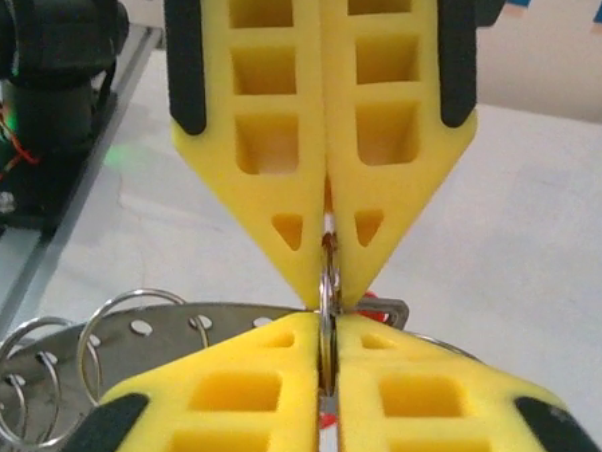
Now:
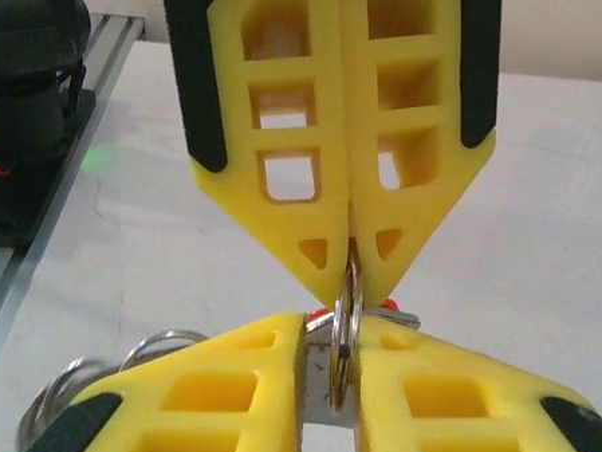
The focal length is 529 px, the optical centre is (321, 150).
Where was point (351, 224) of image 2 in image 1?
moved
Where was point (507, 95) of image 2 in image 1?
[502, 128]
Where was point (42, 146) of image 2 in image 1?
[70, 139]
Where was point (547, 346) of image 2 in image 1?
[536, 356]
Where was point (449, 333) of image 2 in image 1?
[446, 338]
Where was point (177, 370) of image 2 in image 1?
on the gripper
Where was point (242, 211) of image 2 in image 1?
moved
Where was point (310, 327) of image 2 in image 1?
moved
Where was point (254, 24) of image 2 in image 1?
moved
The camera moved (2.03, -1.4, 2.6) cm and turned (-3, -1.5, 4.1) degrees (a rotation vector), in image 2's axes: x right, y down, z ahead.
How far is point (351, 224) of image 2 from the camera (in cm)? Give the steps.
In image 1: it moved, so can't triangulate
Depth: about 9.1 cm
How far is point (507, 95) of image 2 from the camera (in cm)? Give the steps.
In image 1: (502, 128)
Lens distortion: small
Without the rotation = (502, 128) rotated by (3, 1.5, -4.1) degrees = (515, 86)
Shift in y = 86 - 95 = -9 px, too small to triangulate
Depth: about 64.3 cm
